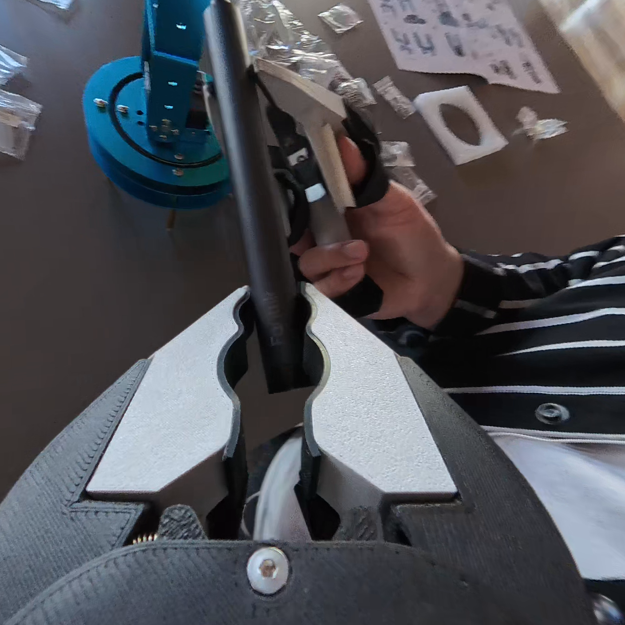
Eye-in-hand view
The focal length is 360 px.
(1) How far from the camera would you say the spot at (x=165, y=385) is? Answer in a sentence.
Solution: I'd estimate 8.3 cm.
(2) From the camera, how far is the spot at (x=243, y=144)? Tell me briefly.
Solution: Close to 13.0 cm.
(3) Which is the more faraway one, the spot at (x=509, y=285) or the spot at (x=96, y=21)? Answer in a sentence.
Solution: That's the spot at (x=96, y=21).
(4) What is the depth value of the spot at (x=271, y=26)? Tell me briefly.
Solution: Maybe 46.1 cm.
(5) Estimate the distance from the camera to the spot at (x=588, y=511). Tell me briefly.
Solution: 18.8 cm, roughly.
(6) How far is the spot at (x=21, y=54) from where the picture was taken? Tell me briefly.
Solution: Roughly 30.6 cm from the viewpoint.
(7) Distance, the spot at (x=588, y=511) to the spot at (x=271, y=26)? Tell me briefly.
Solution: About 56.8 cm.
